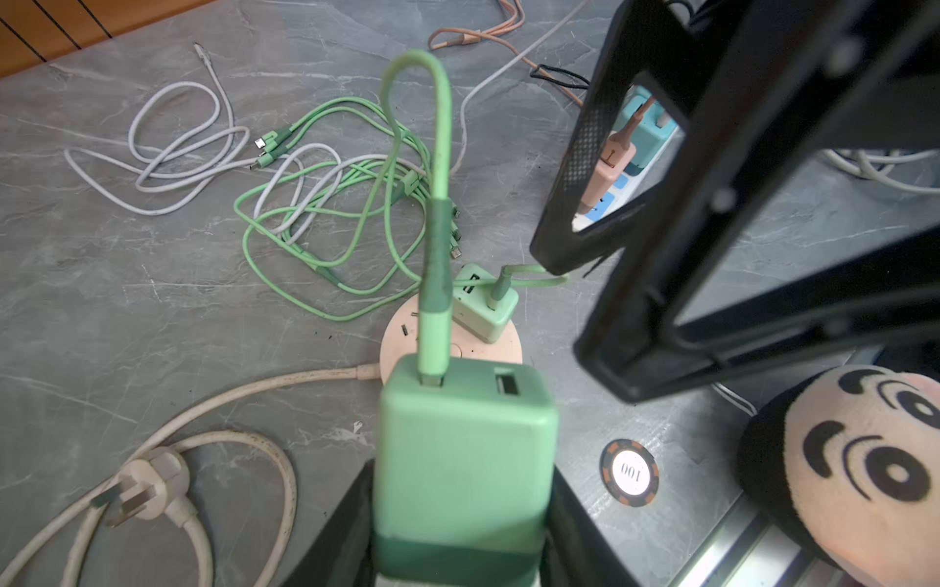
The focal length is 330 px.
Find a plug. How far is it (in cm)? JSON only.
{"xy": [484, 310], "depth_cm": 19.6}
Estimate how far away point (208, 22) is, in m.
0.394
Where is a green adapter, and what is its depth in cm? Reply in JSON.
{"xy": [468, 437], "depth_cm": 6.9}
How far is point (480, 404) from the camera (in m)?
0.070
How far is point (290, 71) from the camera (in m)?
0.368
